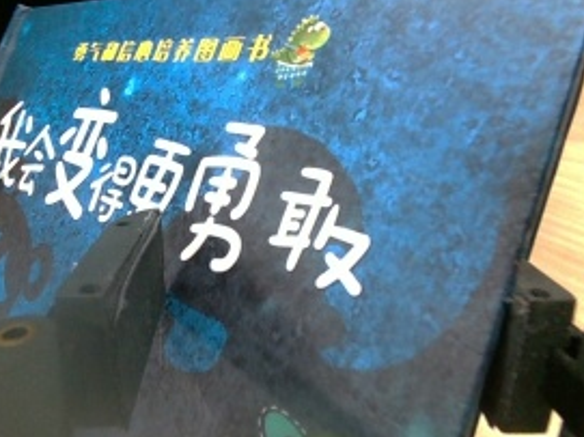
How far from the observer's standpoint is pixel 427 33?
0.090 metres

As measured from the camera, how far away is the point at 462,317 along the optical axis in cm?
7.1

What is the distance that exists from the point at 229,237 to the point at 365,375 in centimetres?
3.8

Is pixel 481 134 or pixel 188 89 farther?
pixel 188 89

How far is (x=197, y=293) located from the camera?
94 millimetres

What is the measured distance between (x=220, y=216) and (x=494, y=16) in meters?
0.063

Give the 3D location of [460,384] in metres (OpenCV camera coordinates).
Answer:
(0.024, 0.024, 0.069)

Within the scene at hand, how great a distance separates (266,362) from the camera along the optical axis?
3.24 inches

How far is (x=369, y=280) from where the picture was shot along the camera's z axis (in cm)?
7.9

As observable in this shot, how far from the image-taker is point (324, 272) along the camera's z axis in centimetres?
8.3

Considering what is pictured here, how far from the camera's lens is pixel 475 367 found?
6.9 centimetres

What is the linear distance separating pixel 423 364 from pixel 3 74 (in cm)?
21.3

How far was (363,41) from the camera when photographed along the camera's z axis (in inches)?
3.77

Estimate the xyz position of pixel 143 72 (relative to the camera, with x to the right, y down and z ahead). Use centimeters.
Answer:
(-5.0, -4.9, 15.3)

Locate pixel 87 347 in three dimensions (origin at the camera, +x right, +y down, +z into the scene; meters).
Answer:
(-0.031, 0.019, 0.068)

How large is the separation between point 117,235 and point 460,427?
6.5 cm

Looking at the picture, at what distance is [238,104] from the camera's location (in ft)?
0.369

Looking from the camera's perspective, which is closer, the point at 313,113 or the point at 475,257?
the point at 475,257

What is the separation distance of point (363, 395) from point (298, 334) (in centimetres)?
1.4

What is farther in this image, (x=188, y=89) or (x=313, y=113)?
(x=188, y=89)

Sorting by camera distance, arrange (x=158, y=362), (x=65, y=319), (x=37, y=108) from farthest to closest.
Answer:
(x=37, y=108), (x=158, y=362), (x=65, y=319)

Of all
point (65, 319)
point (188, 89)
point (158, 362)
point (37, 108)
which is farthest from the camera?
point (37, 108)

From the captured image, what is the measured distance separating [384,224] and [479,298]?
1.9 centimetres
